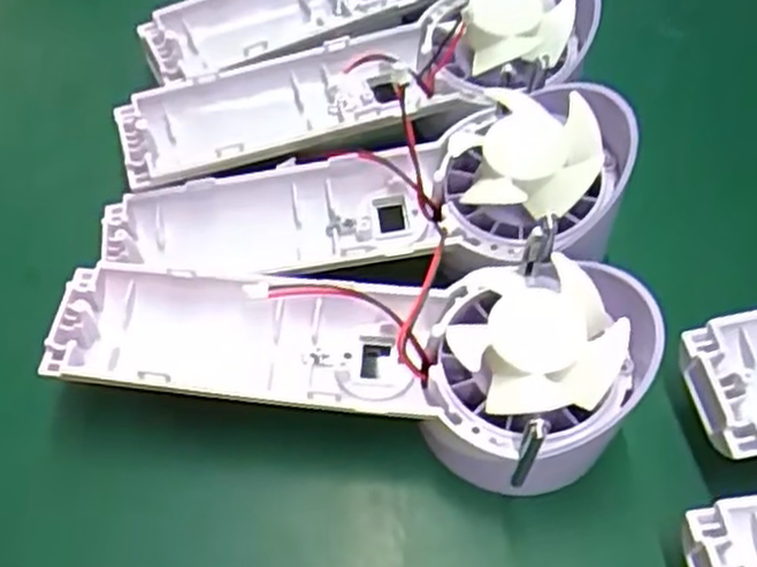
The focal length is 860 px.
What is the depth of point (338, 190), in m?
0.27
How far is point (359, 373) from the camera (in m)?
0.24
